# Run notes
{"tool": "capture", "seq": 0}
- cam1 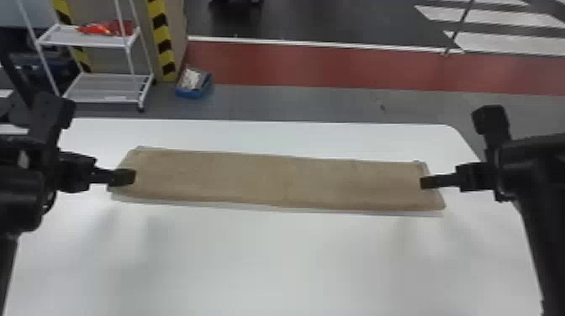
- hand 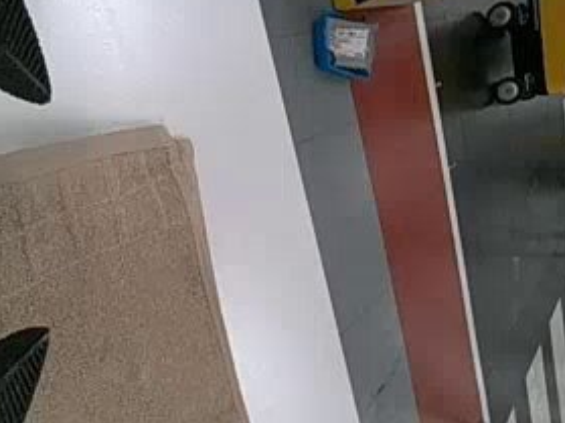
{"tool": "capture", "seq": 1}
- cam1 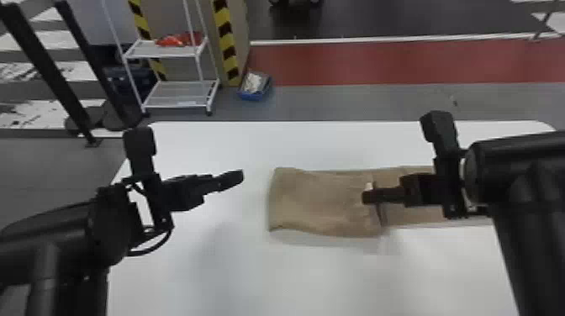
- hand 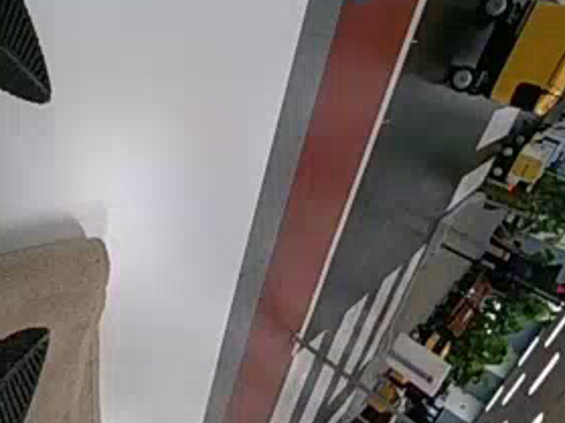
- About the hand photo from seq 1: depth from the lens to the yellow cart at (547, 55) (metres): 3.31
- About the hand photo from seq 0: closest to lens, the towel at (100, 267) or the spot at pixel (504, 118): towel at (100, 267)
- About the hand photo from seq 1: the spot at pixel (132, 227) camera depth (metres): 0.36
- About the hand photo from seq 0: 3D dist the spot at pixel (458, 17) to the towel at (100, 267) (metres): 3.38
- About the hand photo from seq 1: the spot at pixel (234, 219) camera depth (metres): 0.49
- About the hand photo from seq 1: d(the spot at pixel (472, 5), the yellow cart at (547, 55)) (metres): 0.62
